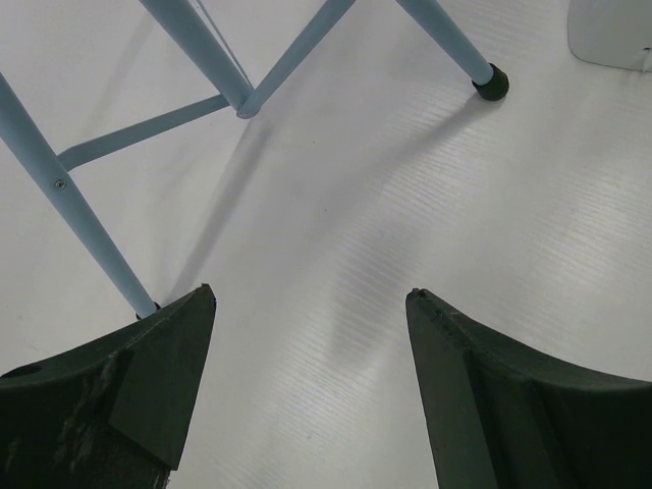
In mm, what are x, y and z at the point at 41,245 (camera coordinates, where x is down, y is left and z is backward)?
(-4, 251, -344)

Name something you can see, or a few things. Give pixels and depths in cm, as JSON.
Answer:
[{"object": "tripod legs", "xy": [195, 42], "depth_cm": 21.2}]

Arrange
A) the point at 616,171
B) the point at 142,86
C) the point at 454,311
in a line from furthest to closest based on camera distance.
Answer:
1. the point at 142,86
2. the point at 616,171
3. the point at 454,311

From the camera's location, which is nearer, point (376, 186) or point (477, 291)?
point (477, 291)

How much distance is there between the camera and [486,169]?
27.5cm

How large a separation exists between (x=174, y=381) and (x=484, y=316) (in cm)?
21.0

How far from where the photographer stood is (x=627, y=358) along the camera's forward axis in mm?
241

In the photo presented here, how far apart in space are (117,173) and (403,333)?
10.64 inches

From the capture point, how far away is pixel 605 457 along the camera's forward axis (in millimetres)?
50

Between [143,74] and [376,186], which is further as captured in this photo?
[143,74]

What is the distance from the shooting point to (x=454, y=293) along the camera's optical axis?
26.8 centimetres

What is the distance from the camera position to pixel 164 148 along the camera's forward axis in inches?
13.10

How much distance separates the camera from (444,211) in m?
0.28

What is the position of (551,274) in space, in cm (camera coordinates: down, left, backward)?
(1.6, -14.5, -25.7)

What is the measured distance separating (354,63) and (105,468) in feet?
1.00

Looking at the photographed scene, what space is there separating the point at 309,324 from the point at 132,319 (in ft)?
0.47

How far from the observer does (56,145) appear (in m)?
0.36

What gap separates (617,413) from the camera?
46 millimetres
